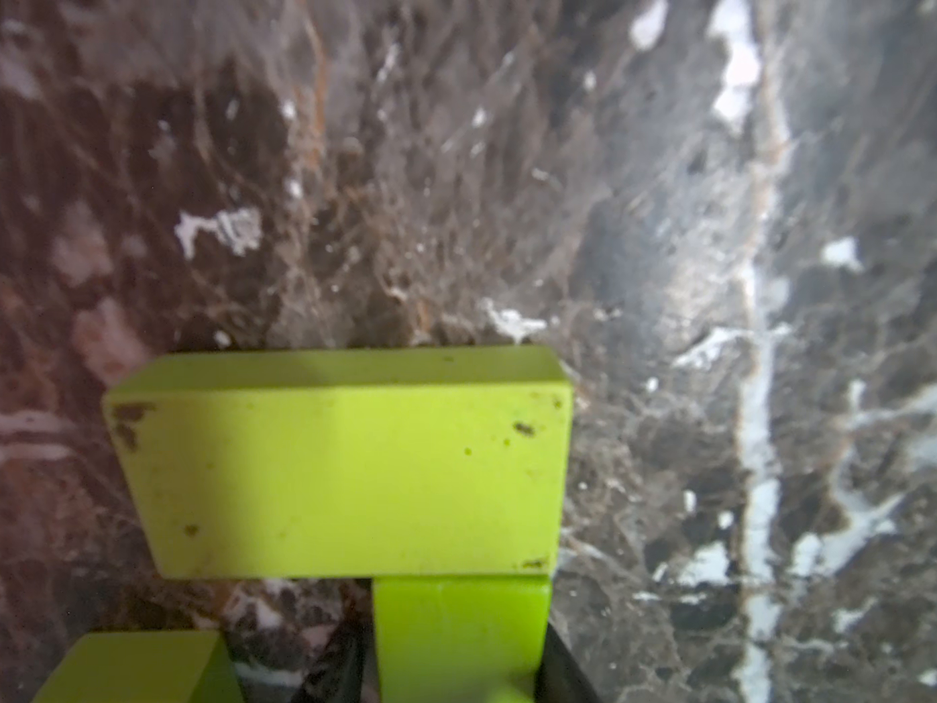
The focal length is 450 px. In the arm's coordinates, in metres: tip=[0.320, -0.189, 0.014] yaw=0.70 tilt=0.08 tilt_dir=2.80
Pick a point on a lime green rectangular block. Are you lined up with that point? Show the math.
Lime green rectangular block: pixel (459, 630)
Going straight down, the gripper lands at: (441, 645)
Gap right in the picture ~ 0.004 m
Gap up in the picture ~ 0.020 m
Picture right, in the arm's axes = (cos(yaw), sin(yaw)) = (cos(0.70), sin(0.70)) = (0.765, 0.644)
Picture up, in the arm's axes = (-sin(yaw), cos(yaw)) = (-0.644, 0.765)
Move = gap right * picture right + gap up * picture up = 0.004 * (0.765, 0.644) + 0.020 * (-0.644, 0.765) = (-0.010, 0.018) m
Goal = tip + move = (0.320, -0.189) + (-0.010, 0.018) = (0.310, -0.171) m
Distance to move = sqrt((-0.010)**2 + 0.018**2) = 0.021 m
Lined up (within 0.02 m)? 0.021 >= 0.02, so no
